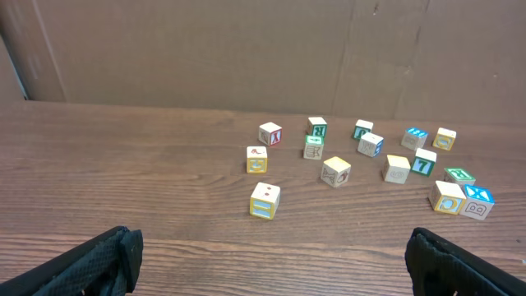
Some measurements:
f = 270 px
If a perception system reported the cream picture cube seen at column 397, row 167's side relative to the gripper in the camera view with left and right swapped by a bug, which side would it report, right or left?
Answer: Left
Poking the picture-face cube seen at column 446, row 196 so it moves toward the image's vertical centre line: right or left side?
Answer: Right
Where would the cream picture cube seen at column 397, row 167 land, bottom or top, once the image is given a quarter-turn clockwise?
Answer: Bottom
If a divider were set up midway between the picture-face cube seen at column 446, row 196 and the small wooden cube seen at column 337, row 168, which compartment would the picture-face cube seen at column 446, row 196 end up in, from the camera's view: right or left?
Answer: Right
